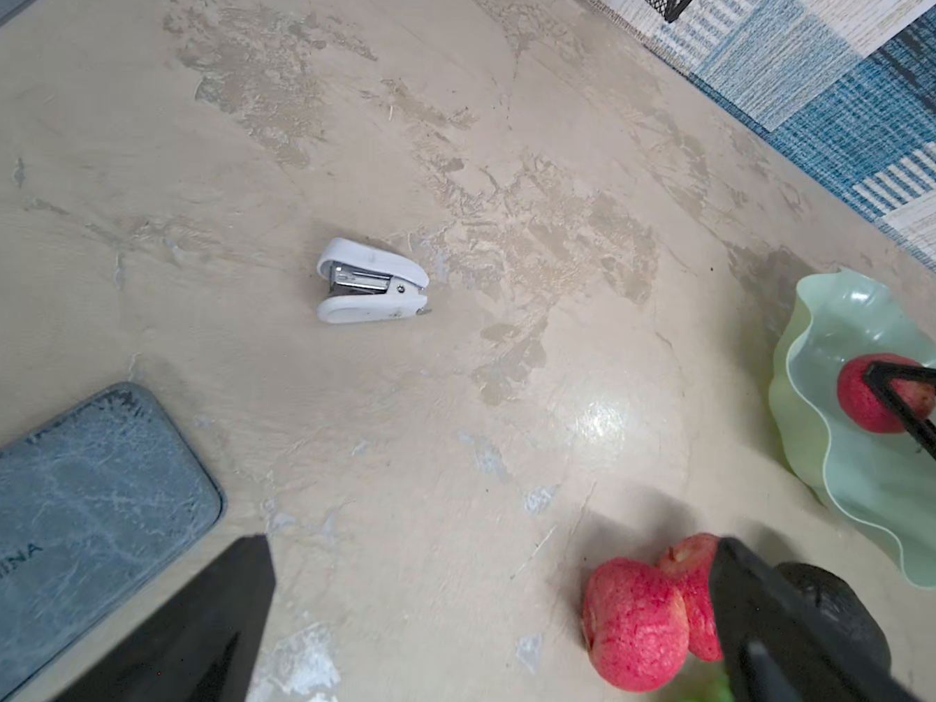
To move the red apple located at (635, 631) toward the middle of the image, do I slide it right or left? left
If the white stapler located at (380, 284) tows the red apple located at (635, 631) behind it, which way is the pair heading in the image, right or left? left
